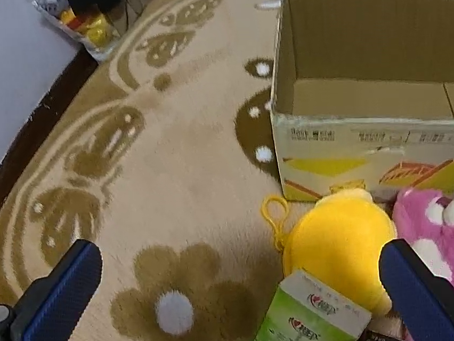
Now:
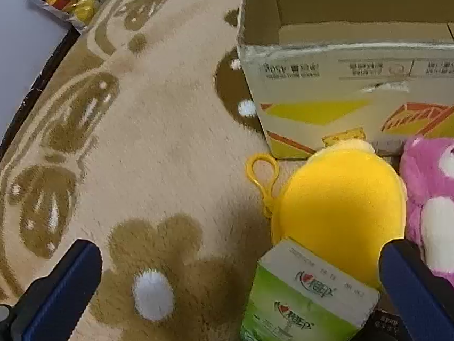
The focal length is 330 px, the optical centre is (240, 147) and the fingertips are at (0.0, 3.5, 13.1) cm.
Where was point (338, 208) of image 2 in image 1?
[340, 245]
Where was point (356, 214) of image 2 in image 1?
[355, 250]
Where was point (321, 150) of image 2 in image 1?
[327, 196]
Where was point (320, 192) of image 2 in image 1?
[325, 231]
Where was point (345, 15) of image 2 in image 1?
[353, 74]
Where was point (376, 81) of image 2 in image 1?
[378, 145]
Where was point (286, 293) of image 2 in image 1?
[299, 310]
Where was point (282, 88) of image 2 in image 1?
[302, 147]
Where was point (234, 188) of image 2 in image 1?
[250, 223]
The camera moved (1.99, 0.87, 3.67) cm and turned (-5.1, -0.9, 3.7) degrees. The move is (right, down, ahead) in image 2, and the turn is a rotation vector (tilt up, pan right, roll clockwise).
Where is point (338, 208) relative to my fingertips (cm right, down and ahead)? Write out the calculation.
Match in image 1: (340, 245)
Lens distortion: too large to triangulate
Depth by eye ≈ 16.8 cm
Right of the camera ≈ 5.2 cm
Down from the camera ≈ 3.3 cm
From the fingertips = (right, down, depth) - fingertips = (5.2, 3.3, 16.8) - (0.0, 3.5, 13.1) = (5.2, -0.2, 3.7) cm
Between the fingers? no
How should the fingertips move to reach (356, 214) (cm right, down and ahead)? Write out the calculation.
Match in image 1: (355, 250)
Lens distortion: too large to triangulate
Depth by eye ≈ 16.2 cm
Right of the camera ≈ 6.0 cm
Down from the camera ≈ 3.5 cm
From the fingertips = (right, down, depth) - fingertips = (6.0, 3.5, 16.2) - (0.0, 3.5, 13.1) = (6.0, 0.0, 3.1) cm
Between the fingers? no
